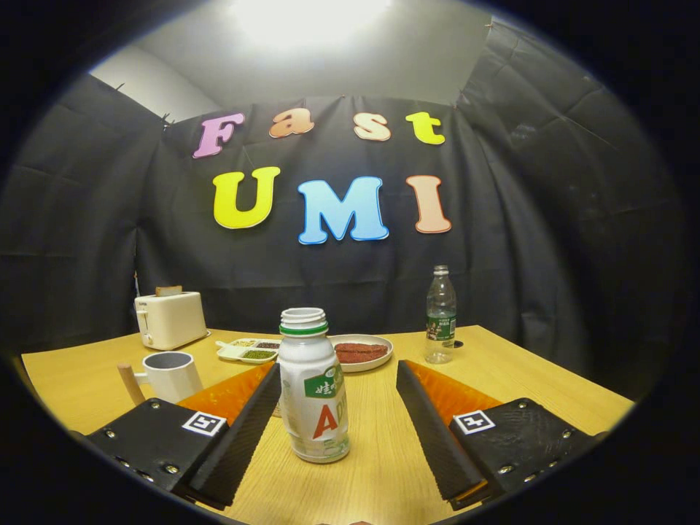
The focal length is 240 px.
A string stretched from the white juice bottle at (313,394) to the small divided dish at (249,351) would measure 39.6 centimeters.
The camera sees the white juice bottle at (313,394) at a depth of 14.1 centimeters.
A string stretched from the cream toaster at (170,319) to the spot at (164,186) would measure 78.3 centimeters.
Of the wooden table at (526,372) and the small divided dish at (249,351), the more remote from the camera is the small divided dish.
